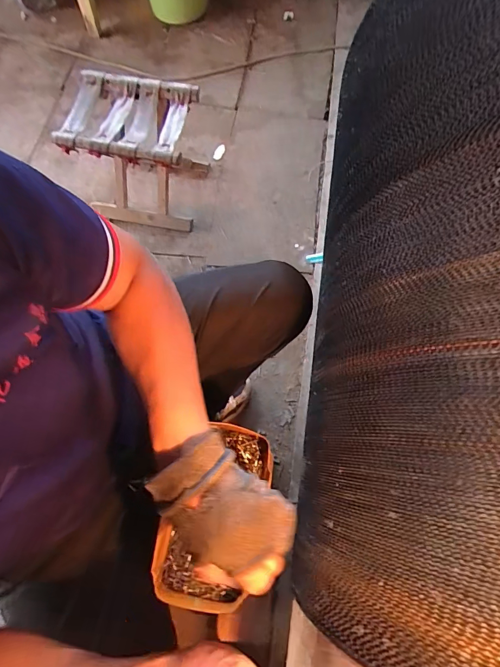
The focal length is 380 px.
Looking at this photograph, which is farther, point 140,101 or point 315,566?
point 140,101

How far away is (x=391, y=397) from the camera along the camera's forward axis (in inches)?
14.36

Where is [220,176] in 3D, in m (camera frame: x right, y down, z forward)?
(-0.089, -0.480, 1.151)

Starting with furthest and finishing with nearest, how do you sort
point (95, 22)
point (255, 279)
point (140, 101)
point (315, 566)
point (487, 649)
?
point (95, 22), point (140, 101), point (255, 279), point (315, 566), point (487, 649)

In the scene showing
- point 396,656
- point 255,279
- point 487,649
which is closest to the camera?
point 487,649

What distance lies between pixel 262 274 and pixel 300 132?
81.7 centimetres

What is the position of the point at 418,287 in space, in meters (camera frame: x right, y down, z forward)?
(0.169, -0.046, 0.378)

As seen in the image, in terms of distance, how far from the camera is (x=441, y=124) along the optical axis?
41.4 cm

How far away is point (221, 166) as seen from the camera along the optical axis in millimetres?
1155

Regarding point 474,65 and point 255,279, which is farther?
point 255,279

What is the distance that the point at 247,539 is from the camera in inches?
12.58

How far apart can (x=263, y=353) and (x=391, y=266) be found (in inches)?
10.79

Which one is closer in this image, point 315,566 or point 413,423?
point 413,423

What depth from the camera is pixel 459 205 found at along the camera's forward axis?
36.7cm

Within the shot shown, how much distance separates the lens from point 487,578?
0.865 feet

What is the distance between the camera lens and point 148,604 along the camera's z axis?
65.4 centimetres

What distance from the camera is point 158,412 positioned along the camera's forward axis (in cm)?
35.7

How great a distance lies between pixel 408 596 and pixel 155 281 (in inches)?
14.29

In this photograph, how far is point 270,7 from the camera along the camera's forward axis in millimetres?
1361

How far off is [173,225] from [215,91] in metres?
0.479

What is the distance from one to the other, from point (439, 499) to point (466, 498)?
2.0cm

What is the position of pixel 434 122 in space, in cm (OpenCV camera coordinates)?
(20.8, -23.8, 42.5)

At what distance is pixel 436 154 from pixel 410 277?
0.464ft
